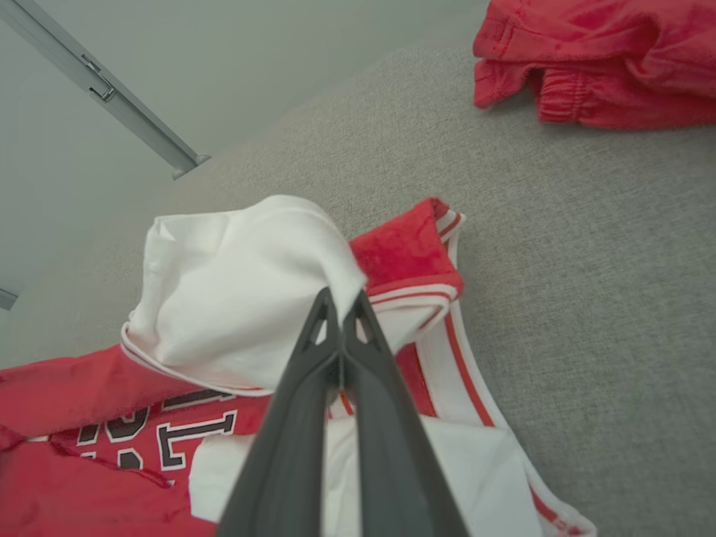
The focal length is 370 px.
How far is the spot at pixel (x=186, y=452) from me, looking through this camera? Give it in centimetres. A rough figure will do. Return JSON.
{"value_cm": 19}

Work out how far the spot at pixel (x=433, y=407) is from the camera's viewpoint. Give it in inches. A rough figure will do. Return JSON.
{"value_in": 6}

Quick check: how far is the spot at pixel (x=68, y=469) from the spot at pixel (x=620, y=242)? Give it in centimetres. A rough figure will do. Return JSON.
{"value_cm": 33}

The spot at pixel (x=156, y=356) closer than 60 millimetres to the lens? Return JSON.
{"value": false}

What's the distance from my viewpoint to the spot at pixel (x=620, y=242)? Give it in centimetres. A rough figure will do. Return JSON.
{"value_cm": 15}

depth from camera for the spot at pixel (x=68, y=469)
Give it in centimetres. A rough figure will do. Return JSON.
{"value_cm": 22}

